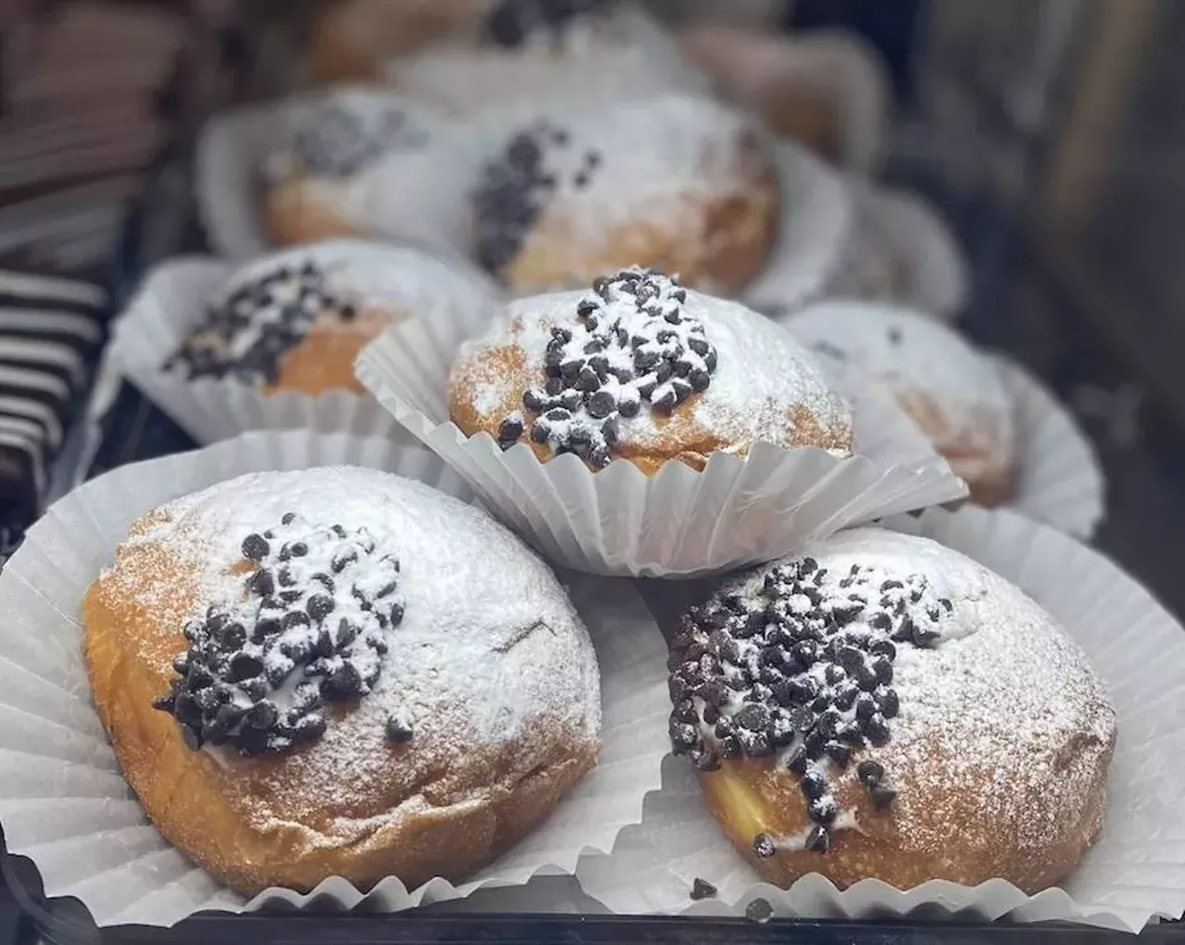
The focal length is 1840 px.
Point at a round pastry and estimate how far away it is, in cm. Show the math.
Pixel: (337, 680)
Edge pixels: (88, 634), (596, 729)
Size in the image = √((596 - 88)² + (729 - 634)²) = 517 px
Actual size ≈ 9.3 cm
Distance from the camera = focal length × actual size / size in the image = 1840 × 9.3 / 517 = 33.1 cm
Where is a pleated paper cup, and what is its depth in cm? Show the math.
Pixel: (668, 498)
Edge pixels: (360, 379), (957, 498)
Size in the image = √((957 - 360)² + (498 - 379)²) = 609 px
Actual size ≈ 12.0 cm
Distance from the camera = focal length × actual size / size in the image = 1840 × 12.0 / 609 = 36.3 cm
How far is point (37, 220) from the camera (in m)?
0.478
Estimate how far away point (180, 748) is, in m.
0.327
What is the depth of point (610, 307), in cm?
37.0
